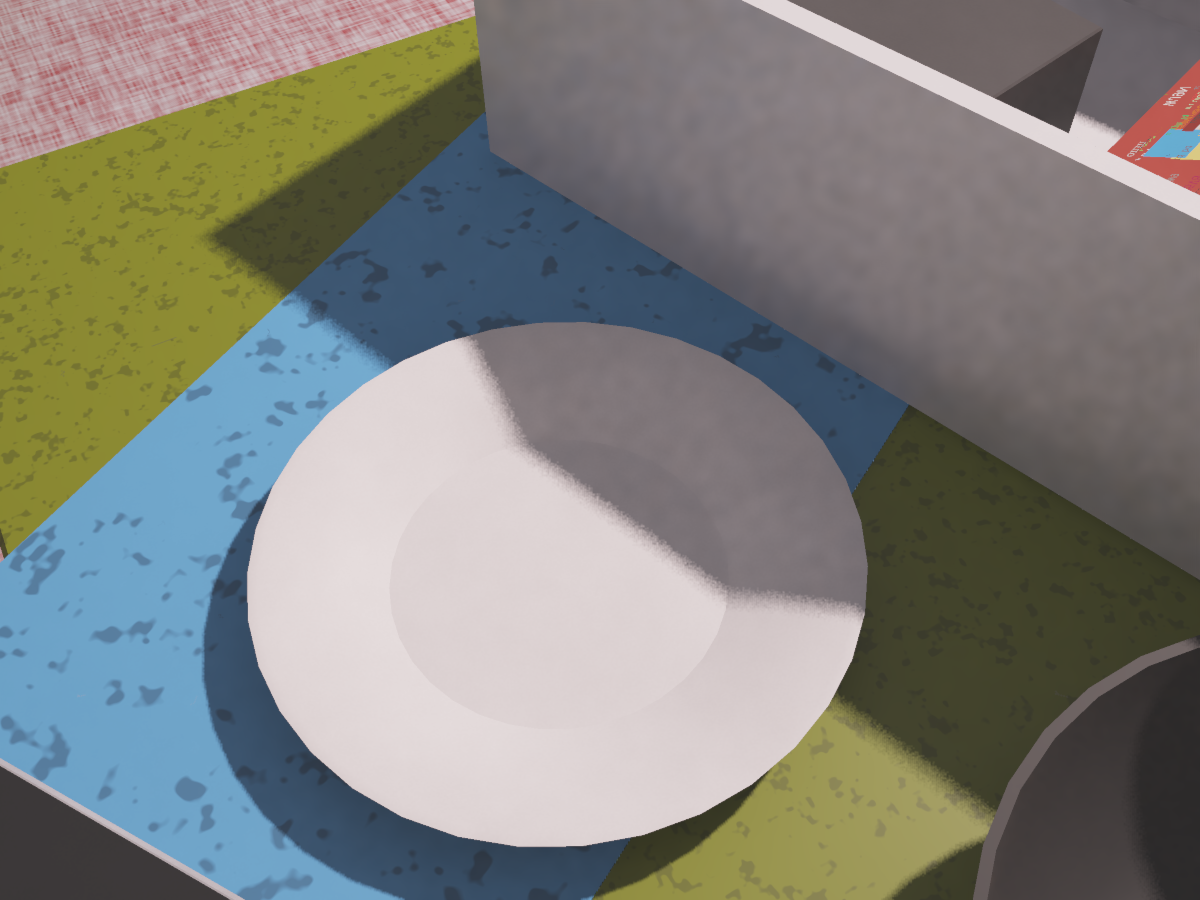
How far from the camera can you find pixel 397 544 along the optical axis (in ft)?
1.343

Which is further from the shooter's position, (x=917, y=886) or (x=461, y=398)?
(x=461, y=398)

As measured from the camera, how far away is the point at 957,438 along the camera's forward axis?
1.433 feet

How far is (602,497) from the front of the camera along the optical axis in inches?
16.48

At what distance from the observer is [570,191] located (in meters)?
0.507

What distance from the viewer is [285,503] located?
0.403 metres

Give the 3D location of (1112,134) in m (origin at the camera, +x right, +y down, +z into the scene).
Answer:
(0.204, -0.126, 0.523)

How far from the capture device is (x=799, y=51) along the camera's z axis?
1.250 feet

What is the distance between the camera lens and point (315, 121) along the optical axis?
0.545 meters

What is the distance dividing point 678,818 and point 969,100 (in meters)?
0.205

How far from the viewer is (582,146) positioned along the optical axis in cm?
48.4

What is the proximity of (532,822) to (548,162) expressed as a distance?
0.265 metres

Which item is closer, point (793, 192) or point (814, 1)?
point (793, 192)

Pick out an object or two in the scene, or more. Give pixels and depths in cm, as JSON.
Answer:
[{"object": "plate", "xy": [557, 584], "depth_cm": 39.9}]

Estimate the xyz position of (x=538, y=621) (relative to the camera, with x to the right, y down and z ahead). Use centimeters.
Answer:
(-1.8, 5.1, 39.1)

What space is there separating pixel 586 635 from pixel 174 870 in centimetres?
12.8

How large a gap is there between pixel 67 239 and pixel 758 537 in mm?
293
